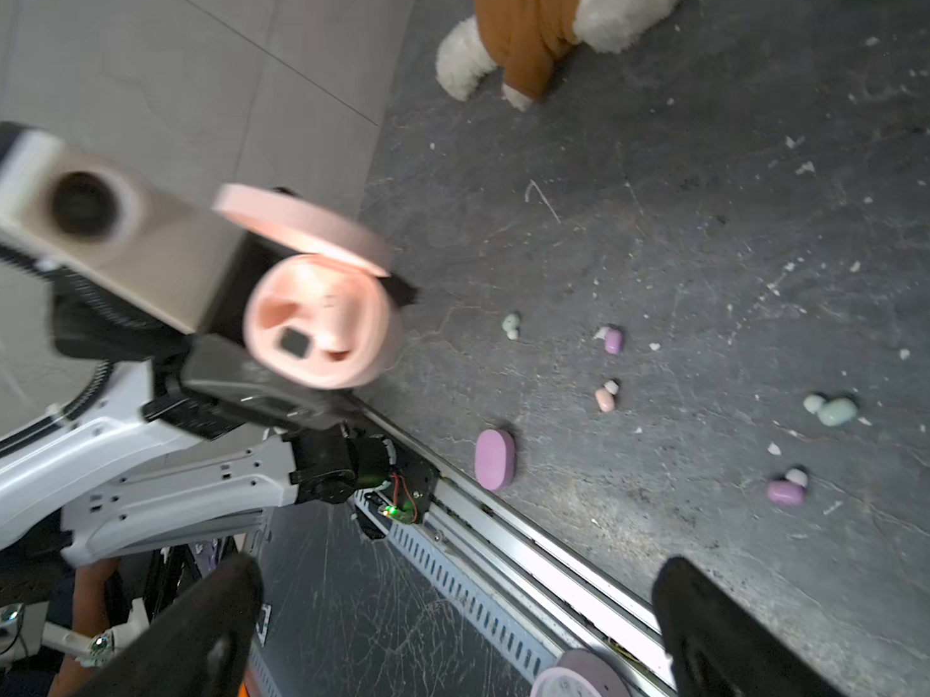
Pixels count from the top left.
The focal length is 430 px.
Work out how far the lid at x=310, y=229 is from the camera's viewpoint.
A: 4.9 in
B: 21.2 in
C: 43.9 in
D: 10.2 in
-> A
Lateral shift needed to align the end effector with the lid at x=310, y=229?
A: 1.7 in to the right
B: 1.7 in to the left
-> B
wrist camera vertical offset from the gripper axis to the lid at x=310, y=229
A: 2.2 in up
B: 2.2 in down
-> A
